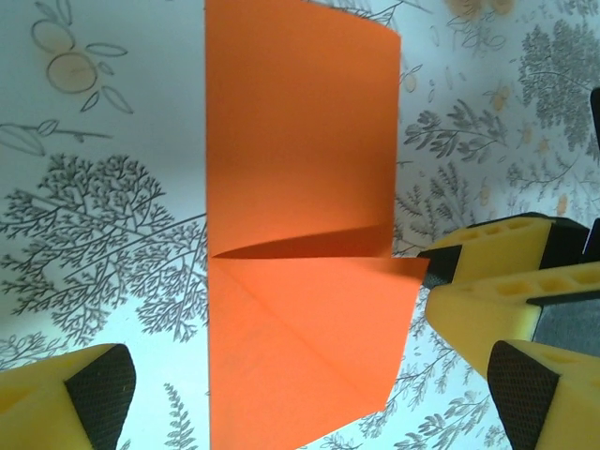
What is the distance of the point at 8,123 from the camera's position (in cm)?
9.9

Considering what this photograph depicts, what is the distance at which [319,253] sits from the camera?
166 millimetres

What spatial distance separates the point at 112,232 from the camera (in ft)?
0.38

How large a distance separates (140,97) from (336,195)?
0.09 metres

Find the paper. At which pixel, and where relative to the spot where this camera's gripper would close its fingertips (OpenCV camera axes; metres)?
[300, 187], offset (-0.003, -0.050, 0.063)

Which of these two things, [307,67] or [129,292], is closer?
[129,292]

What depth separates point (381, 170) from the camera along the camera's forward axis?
0.604ft

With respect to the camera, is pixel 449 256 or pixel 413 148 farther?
pixel 413 148

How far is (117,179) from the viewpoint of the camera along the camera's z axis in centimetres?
11.6

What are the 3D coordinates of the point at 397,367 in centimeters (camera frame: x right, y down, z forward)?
(5.3, 8.0, 20.6)

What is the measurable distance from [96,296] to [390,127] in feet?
0.49

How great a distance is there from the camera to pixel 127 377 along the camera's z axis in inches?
3.64

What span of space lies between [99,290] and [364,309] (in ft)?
0.39

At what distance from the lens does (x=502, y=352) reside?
0.09 meters

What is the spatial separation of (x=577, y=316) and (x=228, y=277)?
11.8cm

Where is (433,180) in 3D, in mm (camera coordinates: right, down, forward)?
(75, -26, 209)

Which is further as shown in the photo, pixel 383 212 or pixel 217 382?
pixel 383 212

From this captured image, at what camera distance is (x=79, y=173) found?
0.361 feet
